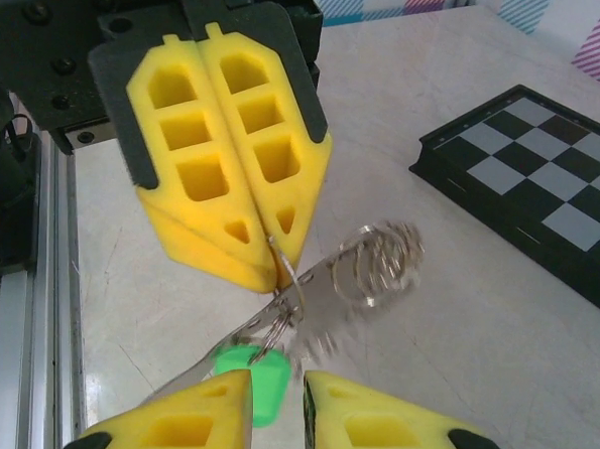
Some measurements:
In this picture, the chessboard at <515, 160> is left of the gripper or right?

right

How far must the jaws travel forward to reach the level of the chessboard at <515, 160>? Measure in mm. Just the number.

319

